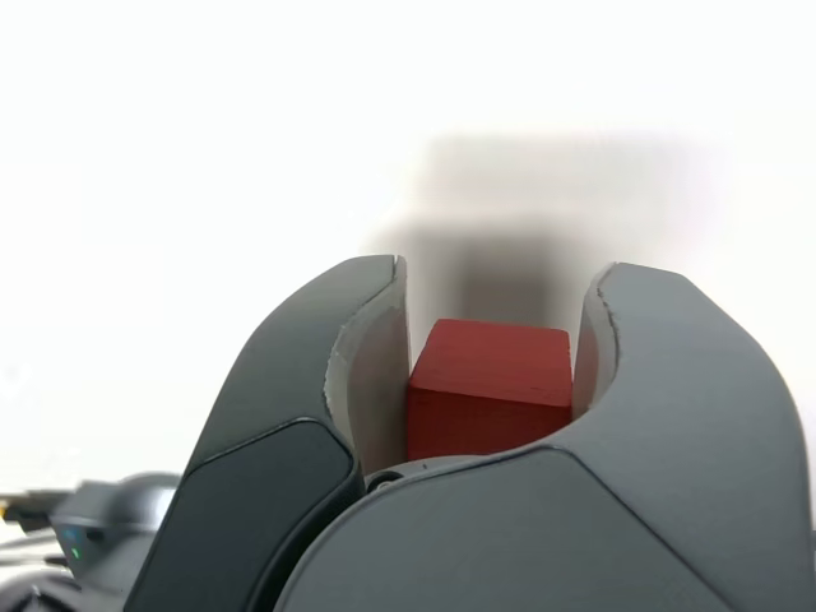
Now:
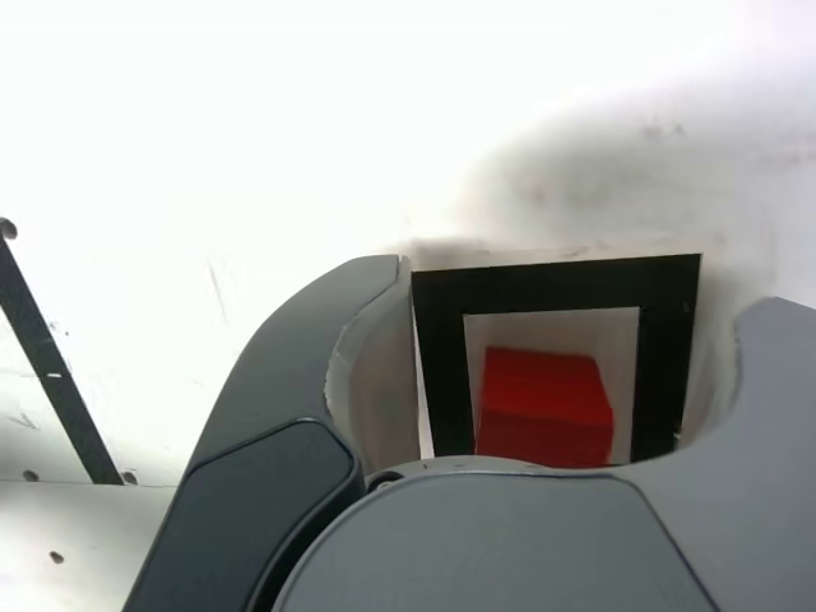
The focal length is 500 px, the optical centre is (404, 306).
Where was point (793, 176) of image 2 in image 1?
out of view
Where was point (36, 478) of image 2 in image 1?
out of view
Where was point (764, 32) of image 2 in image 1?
out of view
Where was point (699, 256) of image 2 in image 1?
out of view
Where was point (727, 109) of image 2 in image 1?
out of view
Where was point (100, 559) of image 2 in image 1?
out of view
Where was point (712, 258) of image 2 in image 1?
out of view
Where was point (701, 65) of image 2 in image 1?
out of view
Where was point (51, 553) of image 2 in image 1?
out of view
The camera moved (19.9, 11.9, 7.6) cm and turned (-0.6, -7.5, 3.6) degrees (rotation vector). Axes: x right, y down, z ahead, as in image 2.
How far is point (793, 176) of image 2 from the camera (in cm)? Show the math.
In image 1: out of view, so can't triangulate
Depth ≈ 14.6 cm
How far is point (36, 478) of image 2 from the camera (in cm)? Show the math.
In image 1: out of view, so can't triangulate
Depth ≈ 27.4 cm
